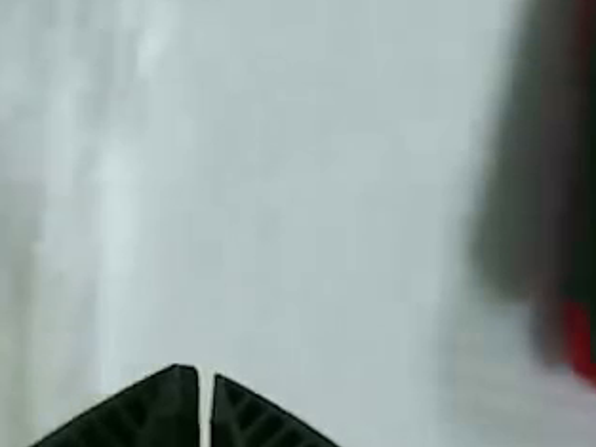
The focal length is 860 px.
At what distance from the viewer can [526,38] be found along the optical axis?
0.810 feet

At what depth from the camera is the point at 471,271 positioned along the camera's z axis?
228 millimetres

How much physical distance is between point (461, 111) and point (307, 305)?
0.226 feet

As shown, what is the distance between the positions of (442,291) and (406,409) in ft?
0.11

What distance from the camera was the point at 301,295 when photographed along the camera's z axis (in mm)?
219

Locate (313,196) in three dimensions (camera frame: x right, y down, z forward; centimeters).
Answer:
(0.4, -0.7, 22.6)

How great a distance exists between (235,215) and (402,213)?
0.04 m

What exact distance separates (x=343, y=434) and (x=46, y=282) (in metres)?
0.08

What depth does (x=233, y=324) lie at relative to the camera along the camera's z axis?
0.21 metres

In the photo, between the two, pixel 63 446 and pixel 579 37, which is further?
pixel 579 37

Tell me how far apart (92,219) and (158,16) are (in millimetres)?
59

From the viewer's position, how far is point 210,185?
0.22m

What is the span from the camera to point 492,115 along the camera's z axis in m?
0.24

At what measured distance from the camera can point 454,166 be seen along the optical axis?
0.23m

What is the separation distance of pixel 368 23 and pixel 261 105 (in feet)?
0.13

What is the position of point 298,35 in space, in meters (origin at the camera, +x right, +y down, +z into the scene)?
(0.000, -0.051, 0.236)

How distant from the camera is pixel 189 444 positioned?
4.95 inches

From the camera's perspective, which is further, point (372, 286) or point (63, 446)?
point (372, 286)

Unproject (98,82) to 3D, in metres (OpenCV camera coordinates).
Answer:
(-0.052, -0.037, 0.223)

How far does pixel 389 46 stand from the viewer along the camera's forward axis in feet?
0.79
